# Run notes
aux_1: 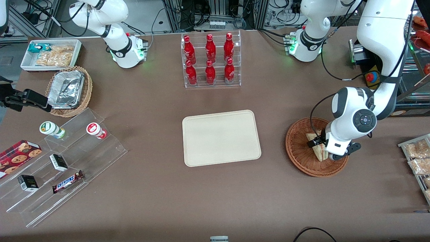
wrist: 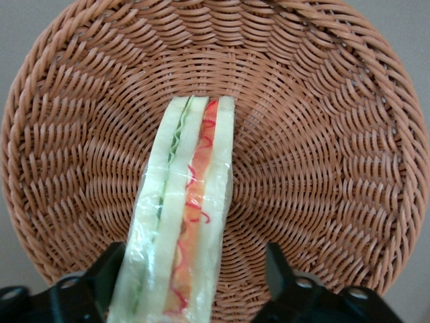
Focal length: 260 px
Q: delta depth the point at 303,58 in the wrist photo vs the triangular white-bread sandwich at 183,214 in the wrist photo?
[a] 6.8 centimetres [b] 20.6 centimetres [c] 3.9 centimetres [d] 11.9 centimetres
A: [c]
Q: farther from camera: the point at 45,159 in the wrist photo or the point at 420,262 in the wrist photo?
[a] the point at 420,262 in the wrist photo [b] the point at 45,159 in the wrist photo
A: [a]
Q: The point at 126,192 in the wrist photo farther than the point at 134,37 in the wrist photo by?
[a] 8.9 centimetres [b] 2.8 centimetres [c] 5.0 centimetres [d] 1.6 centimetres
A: [c]
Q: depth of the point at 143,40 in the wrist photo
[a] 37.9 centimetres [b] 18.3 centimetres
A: [b]
